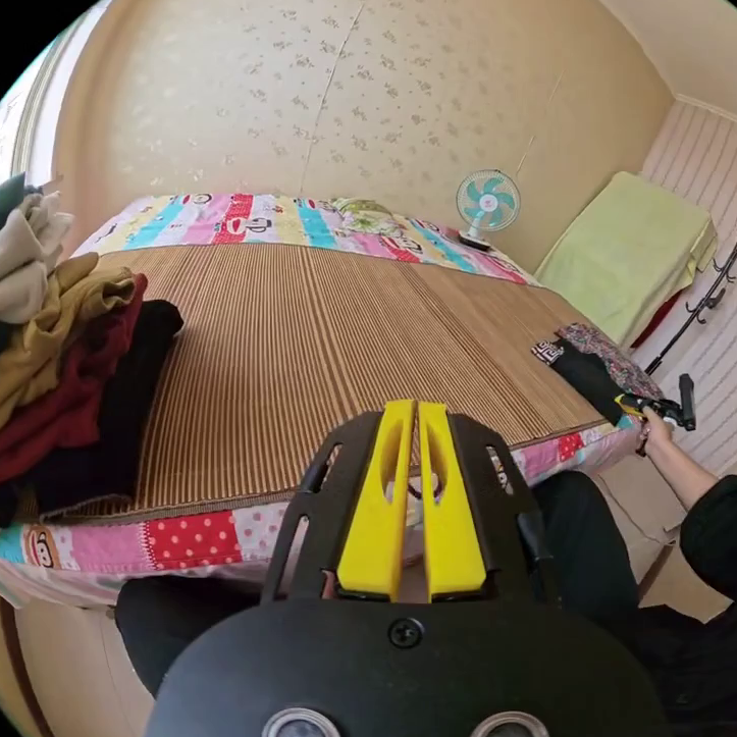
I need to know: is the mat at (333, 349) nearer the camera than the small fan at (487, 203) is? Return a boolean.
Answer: True
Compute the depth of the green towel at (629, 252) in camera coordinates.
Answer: 60.4 in.
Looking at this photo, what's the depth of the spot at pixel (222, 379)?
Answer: 19.6 in.
